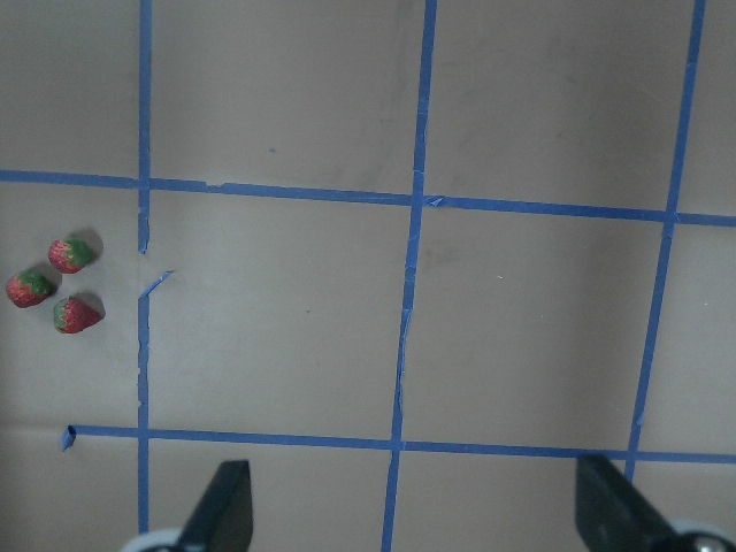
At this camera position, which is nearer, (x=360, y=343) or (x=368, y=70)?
(x=368, y=70)

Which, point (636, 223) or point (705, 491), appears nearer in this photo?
point (636, 223)

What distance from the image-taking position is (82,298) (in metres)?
0.486

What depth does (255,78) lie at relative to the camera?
45.8 centimetres

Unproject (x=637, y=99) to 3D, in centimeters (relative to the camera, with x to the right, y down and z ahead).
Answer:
(23.6, -15.7, 47.0)

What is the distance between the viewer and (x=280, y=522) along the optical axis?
53.0 centimetres

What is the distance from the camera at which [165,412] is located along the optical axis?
0.506 meters

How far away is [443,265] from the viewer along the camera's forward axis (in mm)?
490

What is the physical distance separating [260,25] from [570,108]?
277 millimetres

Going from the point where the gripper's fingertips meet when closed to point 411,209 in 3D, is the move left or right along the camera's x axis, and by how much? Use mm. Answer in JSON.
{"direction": "right", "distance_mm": 25}

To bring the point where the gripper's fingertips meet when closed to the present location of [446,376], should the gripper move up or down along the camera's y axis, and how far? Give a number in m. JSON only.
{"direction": "down", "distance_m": 0.036}

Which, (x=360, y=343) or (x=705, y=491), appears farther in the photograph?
(x=705, y=491)

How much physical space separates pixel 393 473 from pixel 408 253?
21.7 cm

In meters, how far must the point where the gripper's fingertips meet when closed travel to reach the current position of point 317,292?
0.339

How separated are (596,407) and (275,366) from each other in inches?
12.29

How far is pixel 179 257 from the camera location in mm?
482

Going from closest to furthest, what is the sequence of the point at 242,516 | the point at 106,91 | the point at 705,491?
the point at 242,516, the point at 106,91, the point at 705,491

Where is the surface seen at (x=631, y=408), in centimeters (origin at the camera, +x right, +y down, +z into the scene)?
(25.6, 12.8, 52.0)

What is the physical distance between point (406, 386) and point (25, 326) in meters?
0.356

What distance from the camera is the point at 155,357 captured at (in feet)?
1.629

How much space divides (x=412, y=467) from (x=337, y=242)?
0.765 feet

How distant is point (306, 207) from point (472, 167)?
15.2 centimetres

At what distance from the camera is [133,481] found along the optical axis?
1.697 ft

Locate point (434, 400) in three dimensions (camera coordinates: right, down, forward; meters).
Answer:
(0.062, 0.118, 0.512)

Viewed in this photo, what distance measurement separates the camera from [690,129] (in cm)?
47.6

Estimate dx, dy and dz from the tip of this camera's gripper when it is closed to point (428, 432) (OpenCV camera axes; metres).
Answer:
(0.045, 0.093, 0.358)

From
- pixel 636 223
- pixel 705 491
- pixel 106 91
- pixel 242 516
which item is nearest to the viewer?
pixel 242 516
